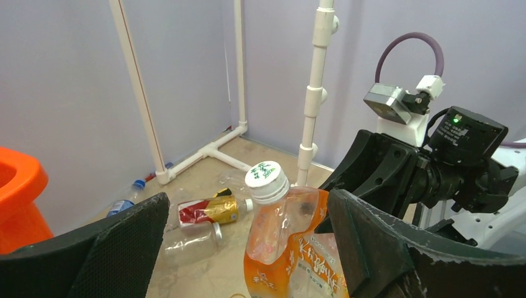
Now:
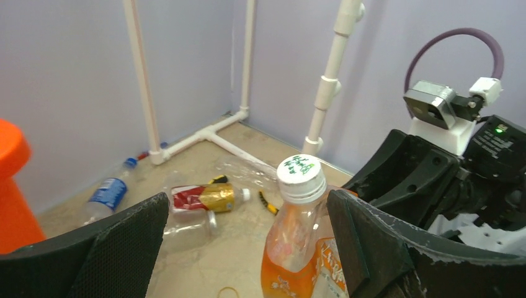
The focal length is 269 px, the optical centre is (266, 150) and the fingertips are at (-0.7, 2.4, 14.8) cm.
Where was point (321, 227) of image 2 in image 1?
[293, 223]
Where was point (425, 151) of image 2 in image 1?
[388, 146]
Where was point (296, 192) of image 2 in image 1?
[261, 194]
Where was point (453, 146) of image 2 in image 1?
[412, 139]
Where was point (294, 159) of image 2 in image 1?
[259, 166]
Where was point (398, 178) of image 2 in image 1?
[369, 173]
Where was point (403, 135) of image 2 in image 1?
[368, 134]
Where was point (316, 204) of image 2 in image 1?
[283, 203]
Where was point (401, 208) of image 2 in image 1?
[373, 200]
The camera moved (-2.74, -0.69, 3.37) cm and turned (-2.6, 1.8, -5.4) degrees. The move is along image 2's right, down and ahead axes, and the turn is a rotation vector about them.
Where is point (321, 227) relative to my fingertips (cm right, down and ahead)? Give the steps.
Match in image 1: (293, 223)
Lens distortion: small
Without the rotation = (293, 223) rotated by (2.6, -1.8, 5.4) degrees = (278, 212)
Disparity in x = 278 - 321 = -43 px
Pixels from centre = 278 - 266 = 12 px
Depth = (focal length * move right - pixels from centre * move ahead) / disparity = (269 * (-2.74) - 12 * 3.37) / (-43) = (-737.06 - 40.44) / (-43) = -777.5 / (-43) = 18.1 cm
Right of the camera = (x - centre x) * depth / focal length = (321 - 266) * 18.1 / 269 = 3.7 cm
Down from the camera = (y - centre y) * depth / focal length = (227 - 150) * 18.1 / 269 = 5.2 cm
From the fingertips = (right, down, depth) - fingertips = (3.7, 5.2, 18.1) - (-0.7, 2.4, 14.8) = (4.4, 2.8, 3.3) cm
Would closing now pinch that exact spot? no
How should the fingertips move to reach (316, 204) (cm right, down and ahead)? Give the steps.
Match in image 1: (283, 203)
Lens distortion: small
Without the rotation = (283, 203) rotated by (2.6, -1.8, 5.4) degrees = (270, 191)
Disparity in x = 270 - 316 = -46 px
Pixels from centre = 270 - 266 = 4 px
Depth = (focal length * move right - pixels from centre * move ahead) / disparity = (269 * (-2.74) - 4 * 3.37) / (-46) = (-737.06 - 13.48) / (-46) = -750.54 / (-46) = 16.3 cm
Right of the camera = (x - centre x) * depth / focal length = (316 - 266) * 16.3 / 269 = 3.0 cm
Down from the camera = (y - centre y) * depth / focal length = (204 - 150) * 16.3 / 269 = 3.3 cm
From the fingertips = (right, down, depth) - fingertips = (3.0, 3.3, 16.3) - (-0.7, 2.4, 14.8) = (3.7, 0.9, 1.5) cm
Would closing now pinch that exact spot? maybe
